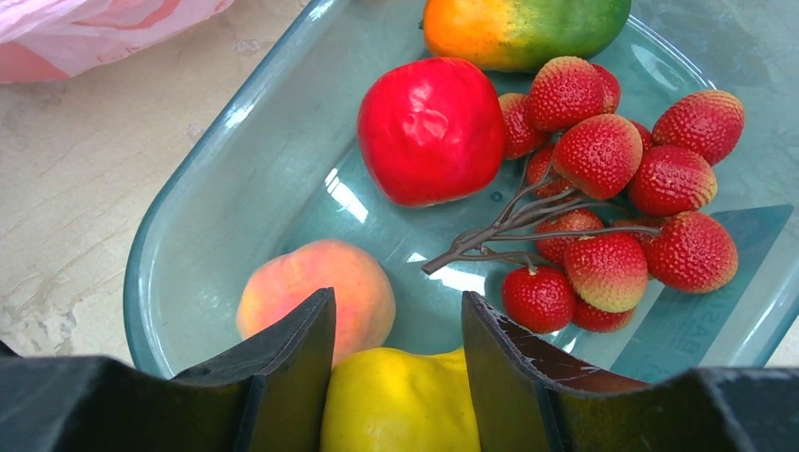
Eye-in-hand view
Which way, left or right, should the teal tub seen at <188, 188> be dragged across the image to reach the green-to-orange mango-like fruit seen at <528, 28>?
Right
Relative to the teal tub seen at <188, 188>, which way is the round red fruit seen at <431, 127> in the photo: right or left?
Right
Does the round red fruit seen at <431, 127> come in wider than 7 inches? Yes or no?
No
